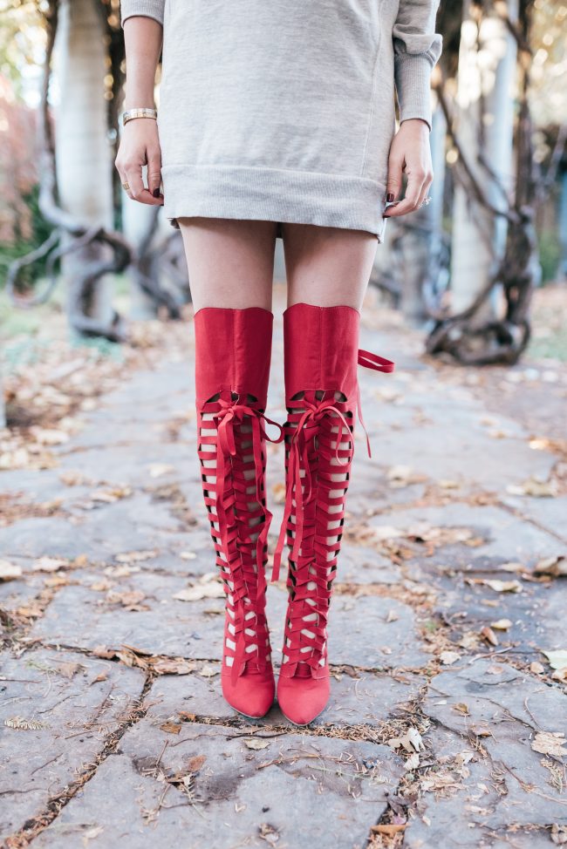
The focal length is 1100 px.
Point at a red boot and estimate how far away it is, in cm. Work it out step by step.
Location: (317, 488)
Endpoints: (299, 722), (327, 307)
Size in the image = √((327 - 299)² + (722 - 307)²) = 416 px
Physical size ≈ 66.0 cm
Distance from the camera = focal length · physical size / size in the image = 1100 · 66.0 / 416 = 174.5 cm
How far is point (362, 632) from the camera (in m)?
2.039
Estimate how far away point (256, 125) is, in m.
1.597
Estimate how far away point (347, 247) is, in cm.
167.5
